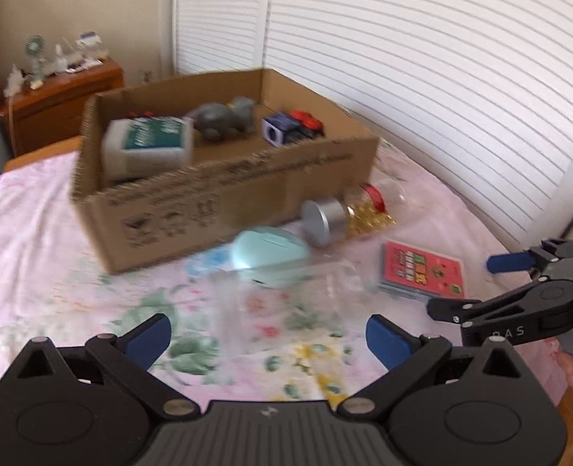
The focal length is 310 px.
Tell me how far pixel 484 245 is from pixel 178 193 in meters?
0.308

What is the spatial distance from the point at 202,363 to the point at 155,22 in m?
1.528

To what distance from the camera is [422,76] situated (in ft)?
1.455

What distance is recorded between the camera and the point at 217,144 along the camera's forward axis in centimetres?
32.7

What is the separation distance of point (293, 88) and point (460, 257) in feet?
0.910

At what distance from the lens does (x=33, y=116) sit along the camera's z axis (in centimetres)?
70.8

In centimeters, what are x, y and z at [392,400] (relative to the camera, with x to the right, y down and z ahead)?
(2.5, 3.9, 6.1)

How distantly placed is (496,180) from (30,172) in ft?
2.266

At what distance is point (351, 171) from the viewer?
0.858 feet

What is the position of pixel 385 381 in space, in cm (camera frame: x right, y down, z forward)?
(2.6, 3.7, 6.8)

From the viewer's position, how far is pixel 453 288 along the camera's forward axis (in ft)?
0.756

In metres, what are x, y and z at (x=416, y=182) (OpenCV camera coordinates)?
(0.160, -0.062, 0.349)

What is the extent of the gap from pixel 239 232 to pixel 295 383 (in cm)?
12.6

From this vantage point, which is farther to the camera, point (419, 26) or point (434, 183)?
point (419, 26)

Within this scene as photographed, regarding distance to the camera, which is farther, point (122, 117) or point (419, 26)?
point (419, 26)

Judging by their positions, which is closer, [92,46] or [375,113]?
[375,113]

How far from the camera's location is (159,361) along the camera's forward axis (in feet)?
0.560

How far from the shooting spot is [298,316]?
0.686 ft

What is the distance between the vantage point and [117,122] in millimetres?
255

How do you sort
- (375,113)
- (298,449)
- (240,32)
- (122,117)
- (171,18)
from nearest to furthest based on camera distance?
(298,449) < (122,117) < (375,113) < (240,32) < (171,18)

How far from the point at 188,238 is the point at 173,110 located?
0.795 ft

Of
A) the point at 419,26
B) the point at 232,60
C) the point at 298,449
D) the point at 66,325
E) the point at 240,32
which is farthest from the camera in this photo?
the point at 232,60

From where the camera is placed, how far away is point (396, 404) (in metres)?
0.062
